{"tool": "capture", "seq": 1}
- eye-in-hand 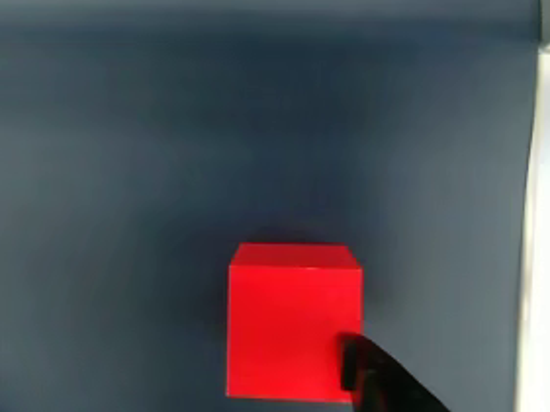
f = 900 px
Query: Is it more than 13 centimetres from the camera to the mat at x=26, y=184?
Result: Yes
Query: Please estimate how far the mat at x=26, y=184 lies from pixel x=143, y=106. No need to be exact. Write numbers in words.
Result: Three centimetres
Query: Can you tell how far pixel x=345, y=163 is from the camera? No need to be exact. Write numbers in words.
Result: Twenty centimetres
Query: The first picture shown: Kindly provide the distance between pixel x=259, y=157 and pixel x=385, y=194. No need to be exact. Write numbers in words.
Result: Three centimetres
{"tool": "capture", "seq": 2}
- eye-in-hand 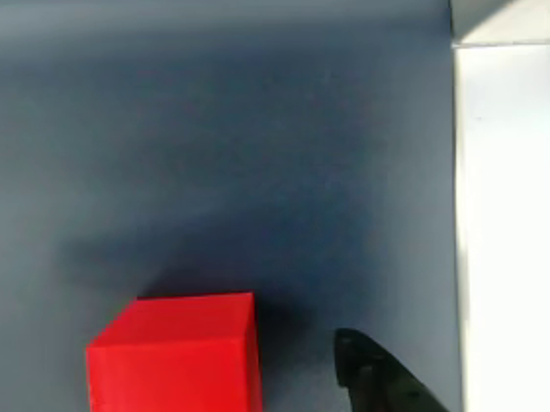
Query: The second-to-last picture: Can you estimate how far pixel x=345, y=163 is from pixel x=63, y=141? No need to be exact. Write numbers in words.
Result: Six centimetres
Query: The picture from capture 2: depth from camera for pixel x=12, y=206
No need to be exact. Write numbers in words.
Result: Nineteen centimetres
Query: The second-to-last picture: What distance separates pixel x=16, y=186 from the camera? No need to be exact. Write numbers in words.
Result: Nineteen centimetres
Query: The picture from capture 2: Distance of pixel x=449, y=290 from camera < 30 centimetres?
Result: Yes
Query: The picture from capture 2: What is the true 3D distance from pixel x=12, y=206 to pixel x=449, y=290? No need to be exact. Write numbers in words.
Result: Ten centimetres
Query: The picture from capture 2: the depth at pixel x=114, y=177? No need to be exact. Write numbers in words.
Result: Twenty centimetres
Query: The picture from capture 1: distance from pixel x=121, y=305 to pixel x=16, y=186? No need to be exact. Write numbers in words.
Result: Four centimetres
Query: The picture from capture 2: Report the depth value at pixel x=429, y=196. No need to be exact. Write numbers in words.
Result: Twenty centimetres
